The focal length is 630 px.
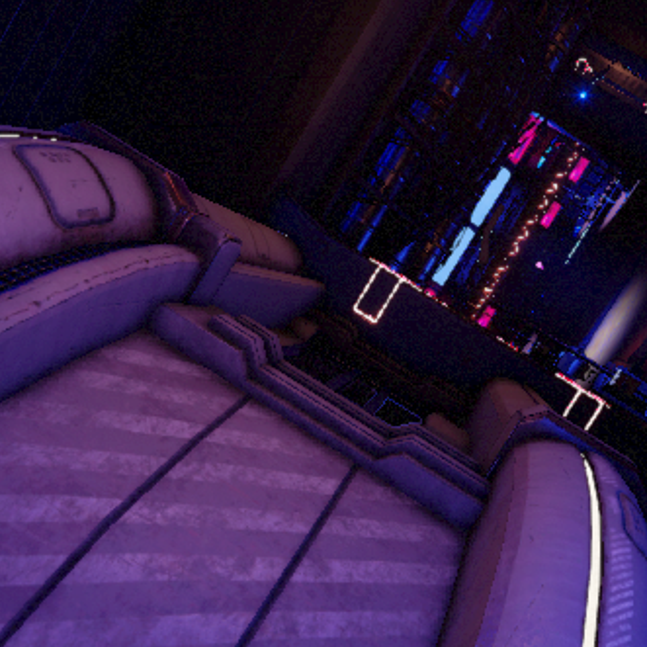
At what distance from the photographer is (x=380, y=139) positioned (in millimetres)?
13389

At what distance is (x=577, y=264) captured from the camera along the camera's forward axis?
44.3 m

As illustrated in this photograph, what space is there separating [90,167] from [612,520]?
4436 mm

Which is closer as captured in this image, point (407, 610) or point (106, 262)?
point (407, 610)

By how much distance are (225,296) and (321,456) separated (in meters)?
2.26

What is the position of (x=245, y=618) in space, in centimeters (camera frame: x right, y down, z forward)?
(-40, 162, 352)

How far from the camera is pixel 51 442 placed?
3992mm

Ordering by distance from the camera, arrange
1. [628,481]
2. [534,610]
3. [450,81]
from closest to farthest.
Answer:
[534,610]
[628,481]
[450,81]

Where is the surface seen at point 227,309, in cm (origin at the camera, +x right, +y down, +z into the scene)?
(-93, -14, 668)

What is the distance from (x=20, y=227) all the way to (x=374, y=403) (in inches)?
197

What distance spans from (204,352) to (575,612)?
3274mm

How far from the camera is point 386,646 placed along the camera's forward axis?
3645 millimetres

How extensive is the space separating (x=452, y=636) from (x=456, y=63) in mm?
12631

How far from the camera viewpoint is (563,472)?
4187 millimetres

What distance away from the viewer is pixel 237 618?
3513 millimetres

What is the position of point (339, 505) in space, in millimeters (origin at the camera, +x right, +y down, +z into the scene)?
(138, 1271, 4390)

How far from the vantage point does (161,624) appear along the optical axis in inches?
135

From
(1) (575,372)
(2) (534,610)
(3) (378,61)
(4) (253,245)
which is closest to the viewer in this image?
(2) (534,610)

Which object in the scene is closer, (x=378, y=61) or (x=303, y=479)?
(x=303, y=479)

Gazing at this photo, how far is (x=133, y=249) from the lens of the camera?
478 centimetres

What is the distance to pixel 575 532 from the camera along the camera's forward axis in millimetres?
3550

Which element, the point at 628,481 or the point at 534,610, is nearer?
the point at 534,610

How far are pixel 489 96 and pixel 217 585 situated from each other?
1339 centimetres
